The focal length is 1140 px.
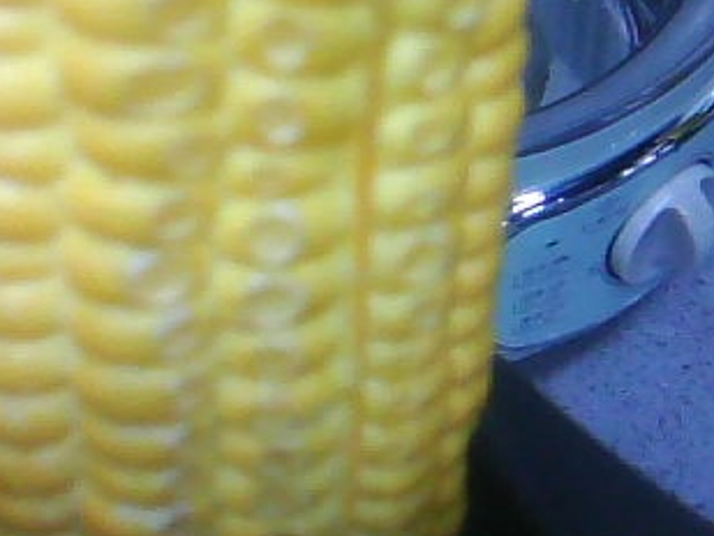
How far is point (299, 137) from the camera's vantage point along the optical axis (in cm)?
7.4

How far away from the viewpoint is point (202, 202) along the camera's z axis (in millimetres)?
75

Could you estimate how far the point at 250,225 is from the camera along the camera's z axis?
7.6 cm

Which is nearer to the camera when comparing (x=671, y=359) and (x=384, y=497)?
(x=384, y=497)

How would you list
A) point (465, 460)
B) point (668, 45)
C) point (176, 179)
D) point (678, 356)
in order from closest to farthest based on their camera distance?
point (176, 179) → point (465, 460) → point (668, 45) → point (678, 356)

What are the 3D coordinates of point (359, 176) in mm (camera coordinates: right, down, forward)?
(0, -6, 76)

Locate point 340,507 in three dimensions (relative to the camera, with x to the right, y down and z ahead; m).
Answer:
(-0.001, 0.017, 0.086)

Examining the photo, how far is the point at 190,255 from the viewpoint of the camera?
7.6cm

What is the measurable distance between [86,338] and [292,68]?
0.023 meters

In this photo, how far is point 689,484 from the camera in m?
0.378

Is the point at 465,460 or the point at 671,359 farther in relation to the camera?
the point at 671,359

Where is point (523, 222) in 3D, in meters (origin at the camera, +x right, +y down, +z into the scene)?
(0.041, -0.012, 0.299)

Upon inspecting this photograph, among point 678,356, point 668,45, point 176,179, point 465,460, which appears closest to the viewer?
point 176,179

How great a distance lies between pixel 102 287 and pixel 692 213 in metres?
0.264

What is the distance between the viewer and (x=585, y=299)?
1.112 feet

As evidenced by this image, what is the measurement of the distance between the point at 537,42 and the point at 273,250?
1.238 ft

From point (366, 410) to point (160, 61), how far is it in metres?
0.029

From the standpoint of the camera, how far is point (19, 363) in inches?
3.02

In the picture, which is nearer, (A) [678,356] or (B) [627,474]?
(B) [627,474]

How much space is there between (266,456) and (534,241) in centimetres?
23.1

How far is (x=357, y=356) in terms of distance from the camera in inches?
3.19

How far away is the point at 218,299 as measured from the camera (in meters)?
0.077

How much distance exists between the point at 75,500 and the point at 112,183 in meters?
0.024
